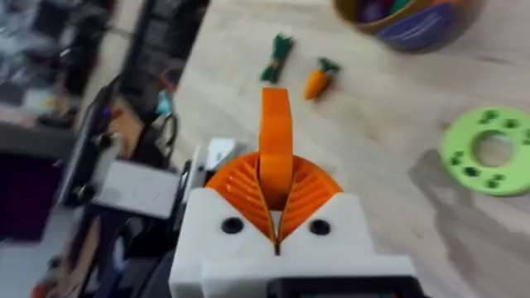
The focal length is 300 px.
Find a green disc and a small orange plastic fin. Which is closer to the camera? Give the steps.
Green disc: at (503, 180), depth ≈ 28.5 cm
Small orange plastic fin: at (275, 169), depth ≈ 17.3 cm
Comparison: 17.3 < 28.5
Answer: small orange plastic fin
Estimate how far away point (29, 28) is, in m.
3.12
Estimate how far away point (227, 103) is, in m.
0.72
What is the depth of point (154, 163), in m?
1.47
